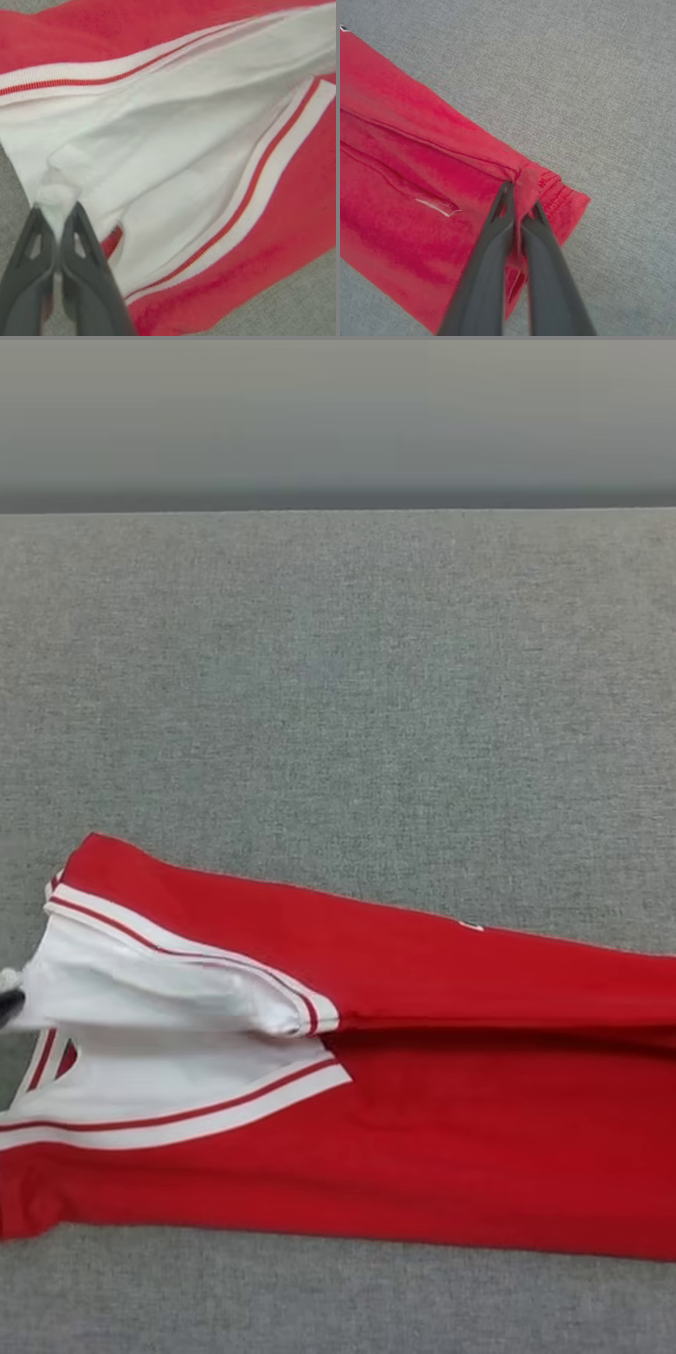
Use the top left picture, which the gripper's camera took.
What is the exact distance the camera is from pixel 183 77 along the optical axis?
176mm

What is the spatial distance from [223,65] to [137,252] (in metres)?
0.094

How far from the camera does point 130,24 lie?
0.612 feet

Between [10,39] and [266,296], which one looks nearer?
[10,39]

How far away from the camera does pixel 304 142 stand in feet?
0.673

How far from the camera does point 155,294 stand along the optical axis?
175mm

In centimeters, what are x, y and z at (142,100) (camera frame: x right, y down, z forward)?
(-1.1, -2.9, 16.5)

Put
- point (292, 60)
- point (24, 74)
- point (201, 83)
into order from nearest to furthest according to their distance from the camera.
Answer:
point (24, 74) < point (201, 83) < point (292, 60)

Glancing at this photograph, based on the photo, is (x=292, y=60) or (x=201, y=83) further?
(x=292, y=60)

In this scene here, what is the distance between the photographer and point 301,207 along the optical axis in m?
0.203

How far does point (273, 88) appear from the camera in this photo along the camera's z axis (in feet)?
0.644

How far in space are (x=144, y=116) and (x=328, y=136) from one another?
97 mm

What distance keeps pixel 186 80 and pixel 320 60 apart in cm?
7.1

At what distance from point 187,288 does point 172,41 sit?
119 mm

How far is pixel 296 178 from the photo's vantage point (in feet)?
0.664

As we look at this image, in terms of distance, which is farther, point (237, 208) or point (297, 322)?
point (297, 322)

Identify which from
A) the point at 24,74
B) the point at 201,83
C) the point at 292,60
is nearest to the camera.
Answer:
the point at 24,74

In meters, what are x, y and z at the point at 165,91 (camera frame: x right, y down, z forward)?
(-0.002, -0.034, 0.170)

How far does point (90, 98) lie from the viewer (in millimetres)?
163

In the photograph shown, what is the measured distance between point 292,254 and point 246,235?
3.2 centimetres

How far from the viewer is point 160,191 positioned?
0.172 m

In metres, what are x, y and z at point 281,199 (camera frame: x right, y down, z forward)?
(0.052, 0.015, 0.198)

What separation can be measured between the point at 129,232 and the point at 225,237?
1.82 inches
